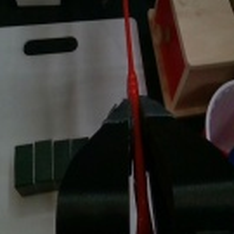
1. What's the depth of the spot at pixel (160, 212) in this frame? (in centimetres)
approx. 11 centimetres
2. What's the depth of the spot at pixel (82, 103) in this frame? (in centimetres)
approx. 38 centimetres
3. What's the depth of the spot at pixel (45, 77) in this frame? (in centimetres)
approx. 39 centimetres
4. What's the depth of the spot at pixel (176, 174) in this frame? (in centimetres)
approx. 8 centimetres
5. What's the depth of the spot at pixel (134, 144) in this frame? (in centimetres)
approx. 12 centimetres
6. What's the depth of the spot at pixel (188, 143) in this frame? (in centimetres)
approx. 9 centimetres
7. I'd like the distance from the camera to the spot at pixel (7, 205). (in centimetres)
approx. 34 centimetres
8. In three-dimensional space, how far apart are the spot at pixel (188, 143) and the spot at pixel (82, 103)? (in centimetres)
approx. 30 centimetres
